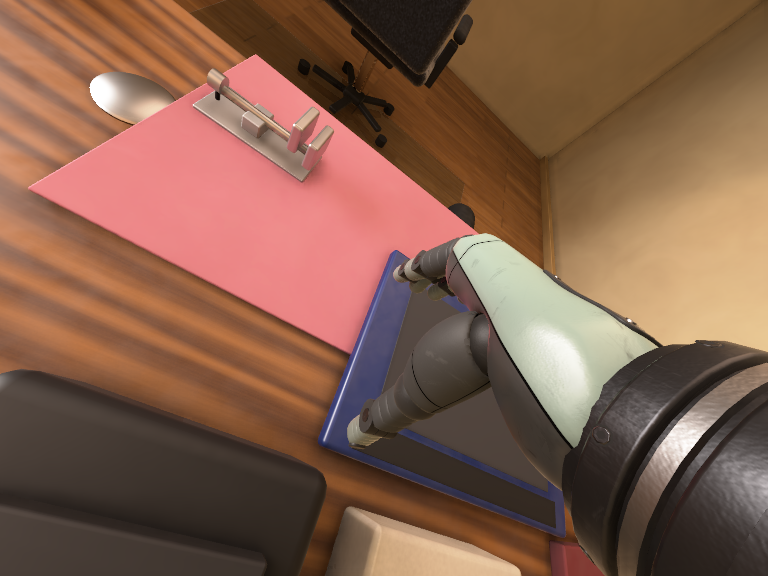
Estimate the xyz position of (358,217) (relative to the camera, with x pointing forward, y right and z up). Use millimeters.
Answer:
(547, -51, 141)

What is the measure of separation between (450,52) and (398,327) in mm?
1724

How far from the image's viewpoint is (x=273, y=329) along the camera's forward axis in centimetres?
39.6

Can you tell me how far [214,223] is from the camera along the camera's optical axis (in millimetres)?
398

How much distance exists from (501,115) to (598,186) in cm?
146.6

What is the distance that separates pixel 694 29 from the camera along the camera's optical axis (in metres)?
2.39

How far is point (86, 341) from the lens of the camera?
29.3 cm

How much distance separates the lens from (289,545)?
219mm

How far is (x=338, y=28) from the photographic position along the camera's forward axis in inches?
86.13

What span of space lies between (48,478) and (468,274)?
0.28m

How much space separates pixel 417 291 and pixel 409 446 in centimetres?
29.5

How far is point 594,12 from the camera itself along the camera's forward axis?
97.46 inches

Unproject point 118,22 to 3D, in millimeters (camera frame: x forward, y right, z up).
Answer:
(441, -427, 427)

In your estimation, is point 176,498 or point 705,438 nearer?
point 705,438

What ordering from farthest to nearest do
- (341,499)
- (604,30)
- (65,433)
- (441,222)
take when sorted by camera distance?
(604,30) > (441,222) > (341,499) > (65,433)

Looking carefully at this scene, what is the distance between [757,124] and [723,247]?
3.109 feet

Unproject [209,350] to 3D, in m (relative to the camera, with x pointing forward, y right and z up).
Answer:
(0.347, -0.221, -0.079)

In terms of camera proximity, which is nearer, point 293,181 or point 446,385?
point 446,385

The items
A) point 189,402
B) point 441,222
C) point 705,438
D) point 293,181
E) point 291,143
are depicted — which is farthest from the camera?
point 441,222

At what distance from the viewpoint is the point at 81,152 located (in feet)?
1.16

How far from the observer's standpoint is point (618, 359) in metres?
0.06

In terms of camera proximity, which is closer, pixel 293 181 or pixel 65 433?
pixel 65 433

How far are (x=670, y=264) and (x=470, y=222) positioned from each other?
1307mm
